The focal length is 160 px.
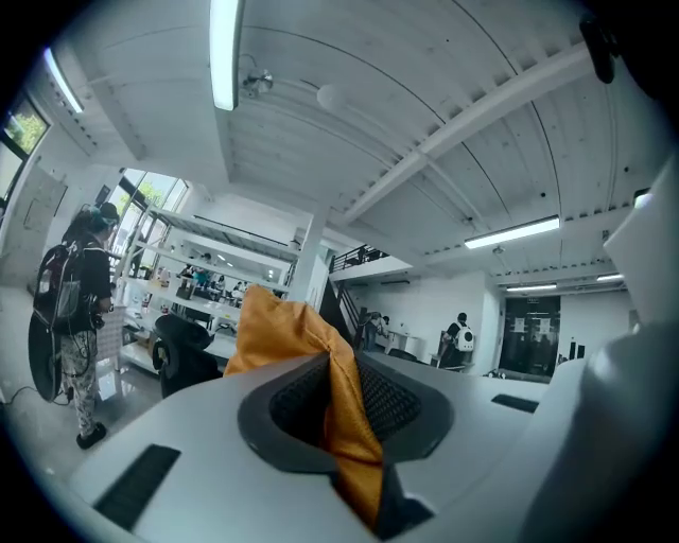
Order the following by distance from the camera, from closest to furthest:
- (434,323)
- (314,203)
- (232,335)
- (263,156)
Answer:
(263,156), (232,335), (314,203), (434,323)

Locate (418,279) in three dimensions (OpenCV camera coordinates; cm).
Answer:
(238.7, 21.1, 449.9)

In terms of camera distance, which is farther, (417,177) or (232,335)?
(232,335)

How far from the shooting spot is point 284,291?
66.05 inches

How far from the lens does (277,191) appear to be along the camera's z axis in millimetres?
2176

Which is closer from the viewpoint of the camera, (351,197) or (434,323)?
(351,197)

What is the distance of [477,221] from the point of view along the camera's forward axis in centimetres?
180.1

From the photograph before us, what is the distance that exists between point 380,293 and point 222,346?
508.0 centimetres

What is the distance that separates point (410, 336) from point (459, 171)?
13.020 feet

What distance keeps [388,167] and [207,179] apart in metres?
2.58

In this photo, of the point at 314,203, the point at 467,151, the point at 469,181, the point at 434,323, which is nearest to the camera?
the point at 467,151

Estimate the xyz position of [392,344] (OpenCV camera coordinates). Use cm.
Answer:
(158.8, 214.8, 441.6)

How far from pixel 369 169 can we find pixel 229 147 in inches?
68.37

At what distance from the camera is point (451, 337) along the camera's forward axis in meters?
2.78

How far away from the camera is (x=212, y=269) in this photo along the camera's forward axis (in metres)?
1.40

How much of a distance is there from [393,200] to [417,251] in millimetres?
1656

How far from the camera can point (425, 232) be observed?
2538mm

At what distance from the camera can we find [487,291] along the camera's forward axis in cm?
287.9

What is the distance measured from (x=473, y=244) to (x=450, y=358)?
2.36m

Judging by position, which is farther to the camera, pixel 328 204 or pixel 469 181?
pixel 328 204

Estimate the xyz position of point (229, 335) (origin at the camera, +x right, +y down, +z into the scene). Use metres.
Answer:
(-1.508, 0.877, 1.880)

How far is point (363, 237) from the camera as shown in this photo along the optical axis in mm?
2746

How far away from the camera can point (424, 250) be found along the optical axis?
3137mm
